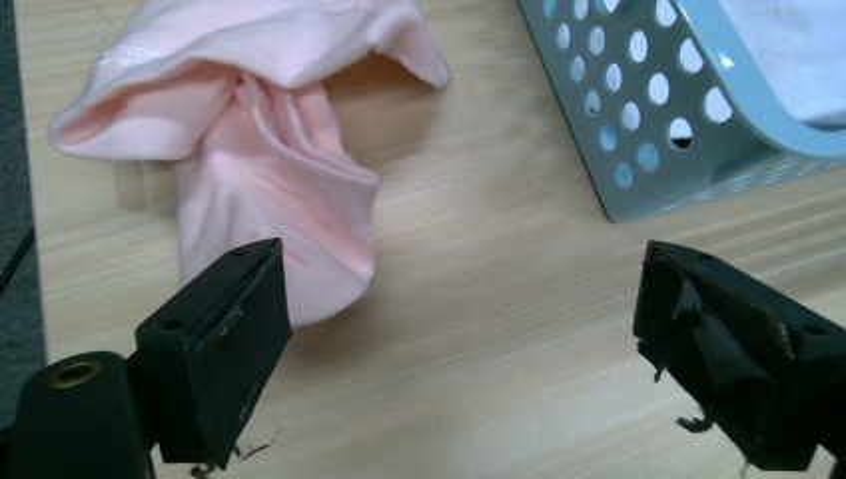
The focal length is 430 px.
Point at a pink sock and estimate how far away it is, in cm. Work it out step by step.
Location: (204, 96)
Edge pixels: (98, 64), (360, 166)
Span in pixels = √((360 − 98)² + (166 − 64)²) = 281 px
Real span ≈ 8.3 cm
Depth = focal length × real span ÷ span in pixels = 430 × 8.3 ÷ 281 = 12.7 cm
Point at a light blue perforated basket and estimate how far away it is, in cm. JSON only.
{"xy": [689, 134], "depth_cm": 12.7}
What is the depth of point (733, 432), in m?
0.069
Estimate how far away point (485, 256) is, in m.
0.169
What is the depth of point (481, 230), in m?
0.171
